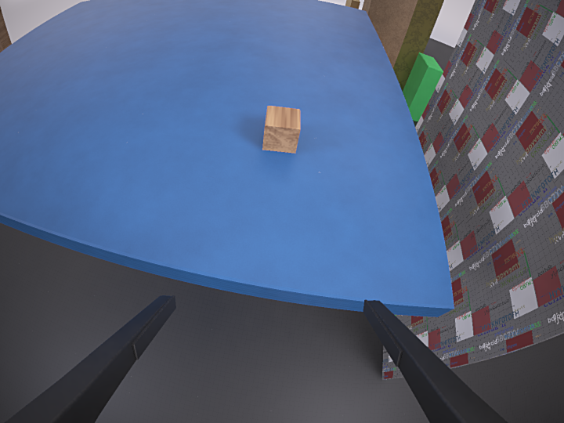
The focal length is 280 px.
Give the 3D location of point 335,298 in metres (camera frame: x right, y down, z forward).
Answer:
(0.040, 0.064, 0.200)

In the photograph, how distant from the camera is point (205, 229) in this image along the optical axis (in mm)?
216

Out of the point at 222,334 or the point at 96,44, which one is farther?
the point at 222,334

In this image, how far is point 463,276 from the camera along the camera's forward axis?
616 millimetres

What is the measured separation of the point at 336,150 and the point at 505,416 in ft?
4.895

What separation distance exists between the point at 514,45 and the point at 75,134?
2.938 feet

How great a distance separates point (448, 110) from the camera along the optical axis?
0.792 meters

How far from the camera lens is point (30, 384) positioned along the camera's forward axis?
2.173 ft

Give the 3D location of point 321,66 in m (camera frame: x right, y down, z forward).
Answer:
(0.062, -0.227, 0.402)

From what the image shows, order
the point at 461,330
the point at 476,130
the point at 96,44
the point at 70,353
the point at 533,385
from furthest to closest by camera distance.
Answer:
the point at 533,385, the point at 70,353, the point at 476,130, the point at 461,330, the point at 96,44

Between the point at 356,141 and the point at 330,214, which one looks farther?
the point at 356,141

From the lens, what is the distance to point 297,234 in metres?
0.224

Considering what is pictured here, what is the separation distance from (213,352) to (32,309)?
2.760ft

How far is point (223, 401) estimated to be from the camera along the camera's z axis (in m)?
0.806

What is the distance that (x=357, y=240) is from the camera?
0.227m

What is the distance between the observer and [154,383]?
80.2cm

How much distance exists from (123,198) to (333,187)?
0.190m

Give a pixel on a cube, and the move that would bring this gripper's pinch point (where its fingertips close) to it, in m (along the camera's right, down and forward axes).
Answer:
[281,129], offset (0.005, -0.112, 0.145)
